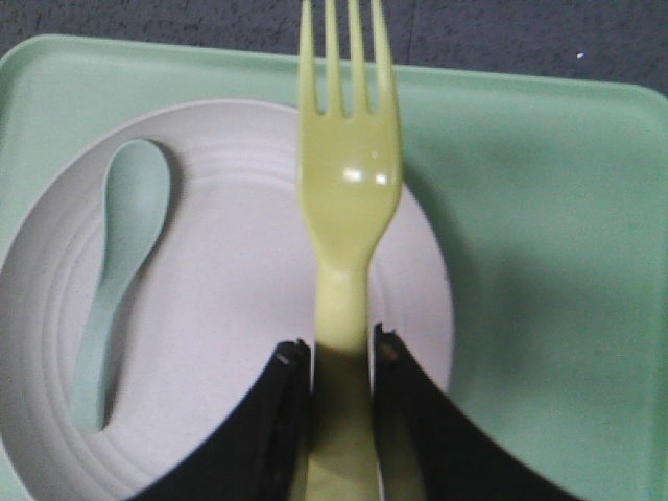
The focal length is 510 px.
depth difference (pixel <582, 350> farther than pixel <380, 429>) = 5.9 inches
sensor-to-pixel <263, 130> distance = 10.8 inches
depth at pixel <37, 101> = 11.5 inches
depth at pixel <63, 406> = 10.2 inches
